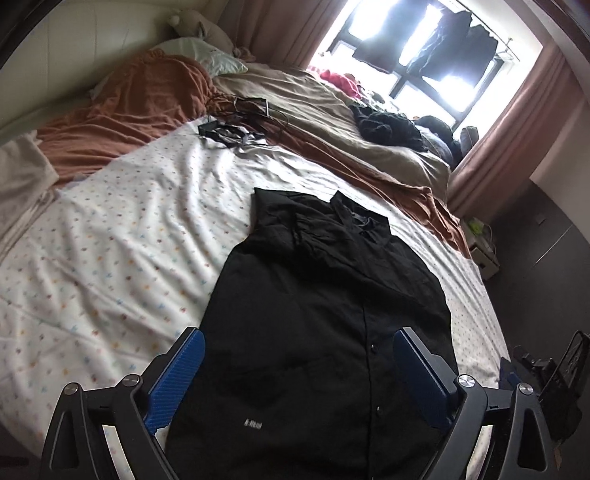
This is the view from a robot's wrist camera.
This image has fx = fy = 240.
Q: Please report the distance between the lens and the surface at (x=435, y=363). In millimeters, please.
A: Relative to the camera, the surface at (x=435, y=363) sits at a depth of 74 mm.
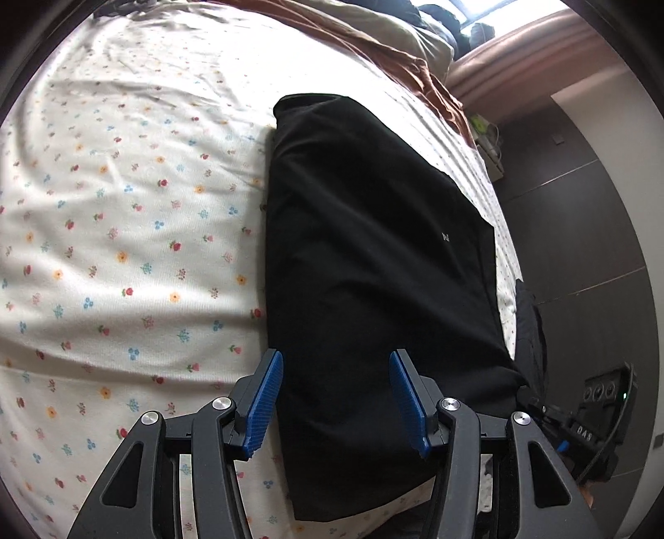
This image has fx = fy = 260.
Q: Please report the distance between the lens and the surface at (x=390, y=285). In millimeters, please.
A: Relative to the camera, the surface at (x=390, y=285) sits at a depth of 169 mm.
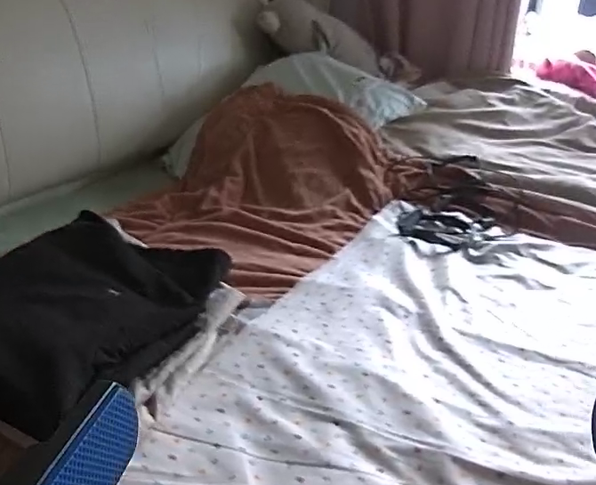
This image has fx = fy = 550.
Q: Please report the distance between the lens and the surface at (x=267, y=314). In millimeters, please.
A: Relative to the camera, the surface at (x=267, y=314) sits at a depth of 678 mm.
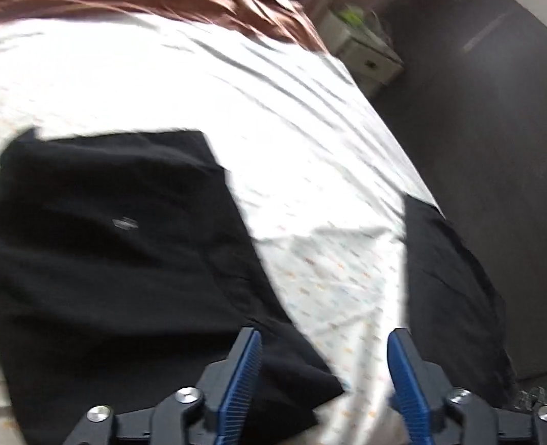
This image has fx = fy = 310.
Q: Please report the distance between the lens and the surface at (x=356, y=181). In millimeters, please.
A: Relative to the camera, the surface at (x=356, y=181) sits at a depth of 512 mm.
